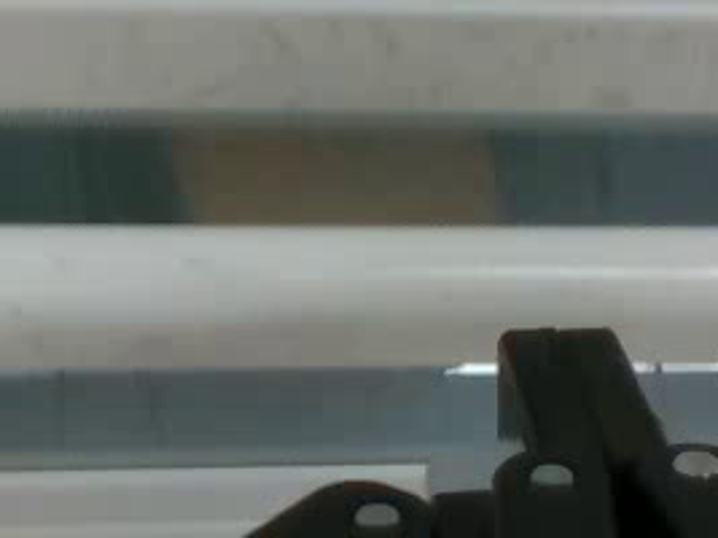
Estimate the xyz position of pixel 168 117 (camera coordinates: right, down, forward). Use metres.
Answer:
(-0.033, -0.026, 0.276)

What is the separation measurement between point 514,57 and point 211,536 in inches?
9.75

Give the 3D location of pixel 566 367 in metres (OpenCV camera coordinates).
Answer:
(0.023, 0.011, 0.181)

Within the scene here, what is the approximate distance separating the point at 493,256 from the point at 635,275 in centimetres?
2.2

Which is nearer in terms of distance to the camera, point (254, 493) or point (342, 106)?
point (342, 106)

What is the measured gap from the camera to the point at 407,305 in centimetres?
24.1

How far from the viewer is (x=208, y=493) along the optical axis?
462 mm

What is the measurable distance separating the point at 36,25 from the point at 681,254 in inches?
4.15

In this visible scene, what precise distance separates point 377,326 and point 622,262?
1.50 inches

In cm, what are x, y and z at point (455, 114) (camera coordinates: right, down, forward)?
(1.6, -2.6, 27.7)

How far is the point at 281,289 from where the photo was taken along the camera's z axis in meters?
0.24

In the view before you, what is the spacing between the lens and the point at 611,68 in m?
0.27

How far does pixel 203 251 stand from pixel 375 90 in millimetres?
50

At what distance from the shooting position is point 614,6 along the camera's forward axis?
0.867 ft

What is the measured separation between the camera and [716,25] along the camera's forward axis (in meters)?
0.27

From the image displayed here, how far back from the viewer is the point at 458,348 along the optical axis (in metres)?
0.25

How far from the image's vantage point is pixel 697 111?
0.28 meters

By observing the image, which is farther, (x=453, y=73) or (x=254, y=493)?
(x=254, y=493)

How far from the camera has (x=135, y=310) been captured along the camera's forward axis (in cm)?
23.2

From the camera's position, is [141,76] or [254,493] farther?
[254,493]

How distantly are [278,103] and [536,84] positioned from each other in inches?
1.71
